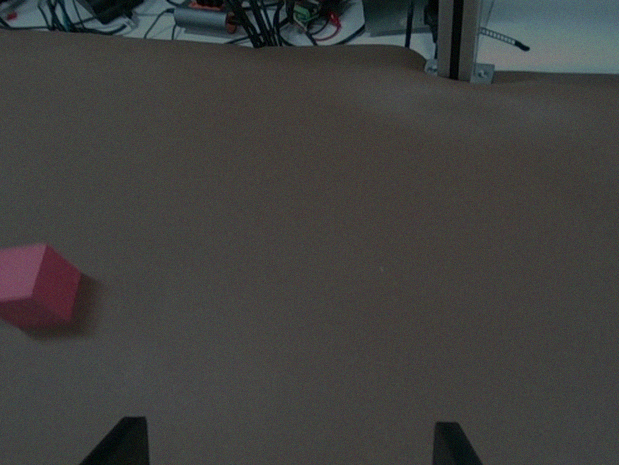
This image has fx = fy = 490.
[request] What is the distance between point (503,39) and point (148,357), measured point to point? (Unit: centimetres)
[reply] About 54.9 cm apart.
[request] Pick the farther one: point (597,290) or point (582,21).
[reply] Point (582,21) is the more distant one.
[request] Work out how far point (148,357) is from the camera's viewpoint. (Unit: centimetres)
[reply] Close to 45.2 cm.
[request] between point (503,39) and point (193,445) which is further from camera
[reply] The more distant is point (503,39).
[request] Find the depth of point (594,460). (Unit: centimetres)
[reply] Point (594,460) sits about 33.4 cm away.
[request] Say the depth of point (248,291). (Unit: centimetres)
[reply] It's about 47.1 cm away.
